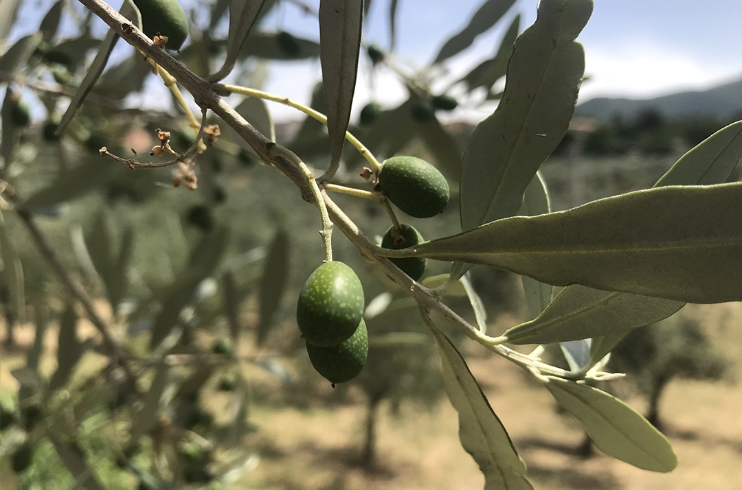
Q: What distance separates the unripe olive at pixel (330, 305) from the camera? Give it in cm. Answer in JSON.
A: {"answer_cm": 11.7}
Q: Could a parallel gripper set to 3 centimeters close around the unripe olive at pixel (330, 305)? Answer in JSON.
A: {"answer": true}
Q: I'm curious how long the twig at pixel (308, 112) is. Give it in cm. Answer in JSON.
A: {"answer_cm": 4.2}
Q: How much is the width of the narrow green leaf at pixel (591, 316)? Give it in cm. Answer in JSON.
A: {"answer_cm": 1.1}
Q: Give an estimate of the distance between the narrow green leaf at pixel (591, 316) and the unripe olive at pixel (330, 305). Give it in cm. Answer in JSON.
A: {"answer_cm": 5.8}
